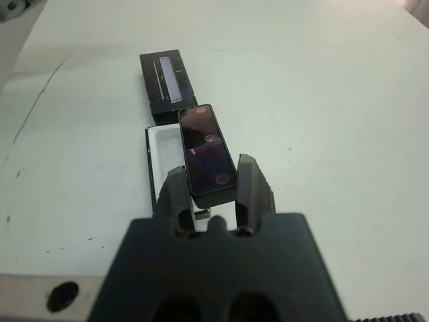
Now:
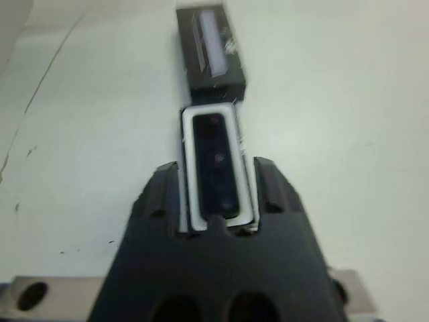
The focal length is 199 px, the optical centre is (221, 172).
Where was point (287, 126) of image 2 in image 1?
[234, 137]
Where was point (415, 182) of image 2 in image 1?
[336, 172]
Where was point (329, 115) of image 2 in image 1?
[266, 127]
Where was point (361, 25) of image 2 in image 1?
[290, 58]
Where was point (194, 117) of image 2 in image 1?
[157, 133]
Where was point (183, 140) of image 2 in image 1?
[149, 151]
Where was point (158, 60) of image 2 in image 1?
[128, 94]
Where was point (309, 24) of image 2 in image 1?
[249, 60]
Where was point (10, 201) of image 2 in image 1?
[1, 214]
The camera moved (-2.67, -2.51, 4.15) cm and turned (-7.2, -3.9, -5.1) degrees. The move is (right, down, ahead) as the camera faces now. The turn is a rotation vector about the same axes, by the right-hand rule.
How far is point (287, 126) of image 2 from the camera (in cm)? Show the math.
Same point in image 1: (234, 137)
Lens distortion: small
With the camera's turn undone = (234, 137) rotated by (7.2, 3.9, 5.1) degrees = (253, 112)
Parallax in x = 253 - 287 = -34 px
Pixels from centre = 253 - 221 = 32 px
Depth = (focal length · move right - pixels from centre · move ahead) / parallax = (199 · (-2.67) - 32 · 4.15) / (-34) = (-531.33 - 132.8) / (-34) = -664.13 / (-34) = 19.5 cm
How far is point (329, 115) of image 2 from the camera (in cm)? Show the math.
Same point in image 1: (266, 127)
Lens distortion: small
With the camera's turn undone = (266, 127) rotated by (7.2, 3.9, 5.1) degrees = (288, 104)
Parallax in x = 288 - 329 = -41 px
Pixels from centre = 288 - 221 = 67 px
Depth = (focal length · move right - pixels from centre · move ahead) / parallax = (199 · (-2.67) - 67 · 4.15) / (-41) = (-531.33 - 278.05) / (-41) = -809.38 / (-41) = 19.7 cm
